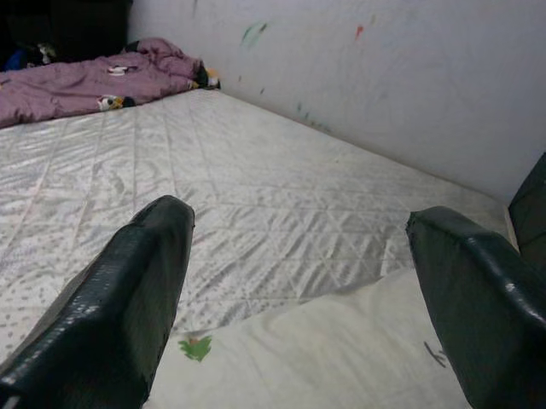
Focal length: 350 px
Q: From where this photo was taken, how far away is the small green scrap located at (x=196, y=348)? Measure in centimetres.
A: About 39.6 cm.
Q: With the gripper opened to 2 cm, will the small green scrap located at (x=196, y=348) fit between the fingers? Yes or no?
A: No
